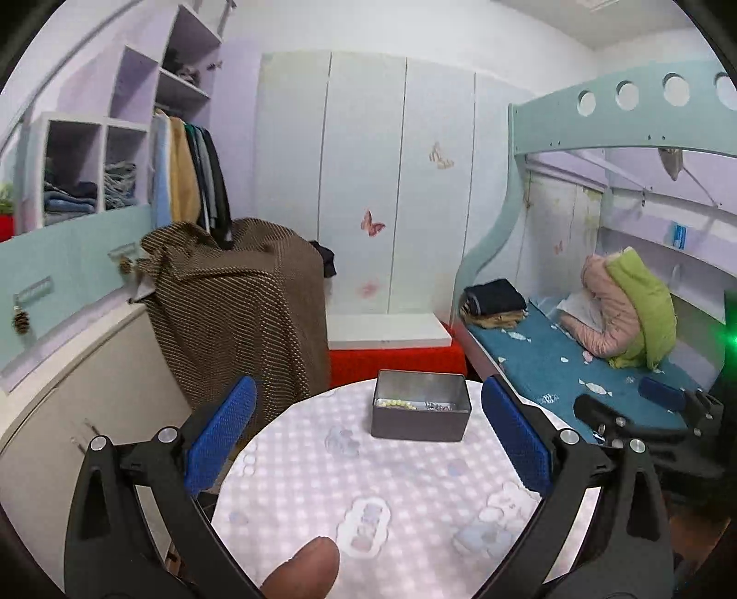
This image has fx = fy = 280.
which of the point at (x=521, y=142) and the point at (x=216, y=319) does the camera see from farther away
The point at (x=521, y=142).
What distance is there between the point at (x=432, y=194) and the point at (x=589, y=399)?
140.0 cm.
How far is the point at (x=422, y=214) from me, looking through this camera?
141.9 cm.
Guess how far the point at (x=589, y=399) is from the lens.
13.2 cm.
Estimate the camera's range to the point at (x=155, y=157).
69.6 cm.
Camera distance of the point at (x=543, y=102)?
90.9 cm.
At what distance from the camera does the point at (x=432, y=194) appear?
138.3 cm.
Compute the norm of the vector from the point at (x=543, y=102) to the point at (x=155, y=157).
165.4 cm.
